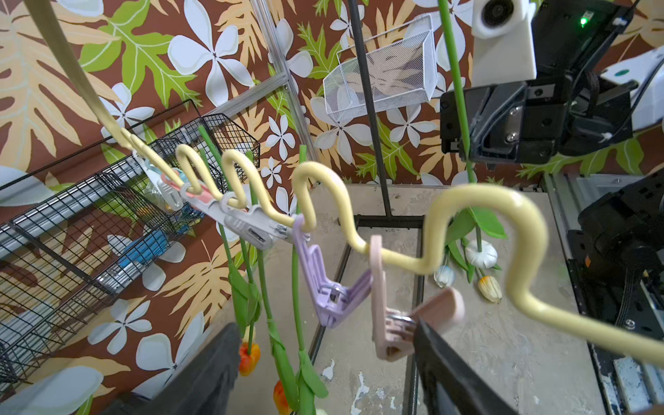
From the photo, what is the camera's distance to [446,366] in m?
0.070

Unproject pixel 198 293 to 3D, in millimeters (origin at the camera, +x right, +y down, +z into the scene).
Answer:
(-330, 211, 587)

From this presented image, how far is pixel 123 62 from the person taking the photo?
1.411 ft

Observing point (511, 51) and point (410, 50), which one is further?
point (410, 50)

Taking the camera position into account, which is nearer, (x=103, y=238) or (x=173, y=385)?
(x=173, y=385)

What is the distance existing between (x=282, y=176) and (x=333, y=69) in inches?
14.33

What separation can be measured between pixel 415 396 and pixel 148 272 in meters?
0.549

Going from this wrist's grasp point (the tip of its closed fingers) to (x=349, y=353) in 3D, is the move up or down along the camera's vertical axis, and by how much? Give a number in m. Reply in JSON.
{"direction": "down", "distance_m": 0.218}

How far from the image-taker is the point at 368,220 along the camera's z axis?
67.7 cm

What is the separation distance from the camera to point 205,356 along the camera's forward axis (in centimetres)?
7.4

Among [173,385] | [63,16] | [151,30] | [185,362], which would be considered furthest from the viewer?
[185,362]

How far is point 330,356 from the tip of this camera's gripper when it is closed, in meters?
0.423

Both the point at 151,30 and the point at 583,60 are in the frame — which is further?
the point at 151,30

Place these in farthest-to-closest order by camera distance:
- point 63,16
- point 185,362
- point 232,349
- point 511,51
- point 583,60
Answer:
1. point 185,362
2. point 63,16
3. point 583,60
4. point 511,51
5. point 232,349

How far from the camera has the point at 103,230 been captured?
421 millimetres

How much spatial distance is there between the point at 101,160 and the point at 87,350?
320mm

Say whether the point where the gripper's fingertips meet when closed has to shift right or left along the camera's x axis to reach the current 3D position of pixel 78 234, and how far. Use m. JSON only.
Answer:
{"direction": "left", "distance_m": 0.425}

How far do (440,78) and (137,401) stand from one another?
92.1 cm

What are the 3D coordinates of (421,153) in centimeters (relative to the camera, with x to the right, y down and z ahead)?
(29.8, -15.3, 75.8)

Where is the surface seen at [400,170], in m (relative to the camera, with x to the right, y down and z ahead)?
(0.255, -0.113, 0.832)

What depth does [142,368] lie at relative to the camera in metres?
0.490

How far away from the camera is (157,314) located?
1.675ft

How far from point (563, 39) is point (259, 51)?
2.329ft

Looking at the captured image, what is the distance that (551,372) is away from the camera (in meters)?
0.347

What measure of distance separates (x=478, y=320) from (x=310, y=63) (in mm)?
766

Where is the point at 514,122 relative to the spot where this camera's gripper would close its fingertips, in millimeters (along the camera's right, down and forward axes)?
(162, -117, 109)

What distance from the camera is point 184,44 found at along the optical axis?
0.520 metres
